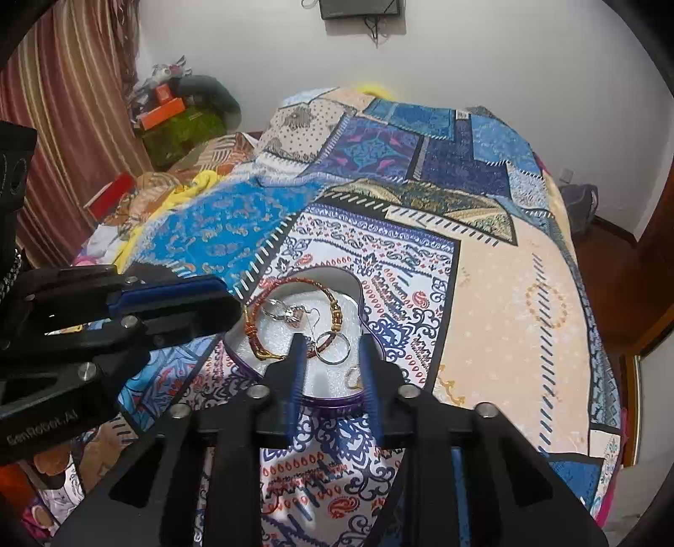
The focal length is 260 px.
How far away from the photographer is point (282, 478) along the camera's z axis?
0.12 metres

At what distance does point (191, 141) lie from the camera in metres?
1.25

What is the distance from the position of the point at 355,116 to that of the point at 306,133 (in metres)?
0.15

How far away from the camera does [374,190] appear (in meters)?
0.30

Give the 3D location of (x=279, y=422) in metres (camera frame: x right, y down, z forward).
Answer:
(-0.015, 0.043, 0.068)

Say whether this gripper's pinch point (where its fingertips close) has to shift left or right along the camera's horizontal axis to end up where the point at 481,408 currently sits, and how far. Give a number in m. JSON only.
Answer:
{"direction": "right", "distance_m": 0.046}

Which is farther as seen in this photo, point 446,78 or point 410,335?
point 446,78

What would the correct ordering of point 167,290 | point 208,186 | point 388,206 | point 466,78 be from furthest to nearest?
1. point 466,78
2. point 208,186
3. point 388,206
4. point 167,290

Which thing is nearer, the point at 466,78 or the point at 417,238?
the point at 417,238

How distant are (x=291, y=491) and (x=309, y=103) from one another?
2.439 ft

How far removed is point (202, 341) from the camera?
19.9 cm

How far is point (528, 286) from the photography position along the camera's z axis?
203 millimetres

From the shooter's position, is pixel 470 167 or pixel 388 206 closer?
pixel 388 206

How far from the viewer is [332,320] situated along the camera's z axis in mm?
168

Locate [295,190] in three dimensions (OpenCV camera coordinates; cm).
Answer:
(-4.8, -13.1, 37.2)

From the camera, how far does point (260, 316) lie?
16.4cm

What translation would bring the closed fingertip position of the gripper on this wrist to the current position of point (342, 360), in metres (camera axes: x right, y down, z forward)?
(0.007, 0.013, 0.023)

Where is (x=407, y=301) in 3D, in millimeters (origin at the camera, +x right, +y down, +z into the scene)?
(65, 19, 206)

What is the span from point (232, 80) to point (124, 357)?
1862 mm

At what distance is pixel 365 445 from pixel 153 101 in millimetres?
1848

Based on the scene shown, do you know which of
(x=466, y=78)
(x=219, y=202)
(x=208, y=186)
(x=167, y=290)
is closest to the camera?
(x=167, y=290)

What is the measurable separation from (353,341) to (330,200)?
184 mm

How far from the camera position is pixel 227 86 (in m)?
1.29

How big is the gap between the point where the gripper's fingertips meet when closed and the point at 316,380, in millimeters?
27

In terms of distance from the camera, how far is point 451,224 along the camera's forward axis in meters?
0.26

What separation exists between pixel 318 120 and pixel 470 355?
597mm

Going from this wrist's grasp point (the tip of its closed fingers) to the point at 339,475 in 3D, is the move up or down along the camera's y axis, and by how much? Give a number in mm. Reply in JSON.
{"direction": "down", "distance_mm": 76}
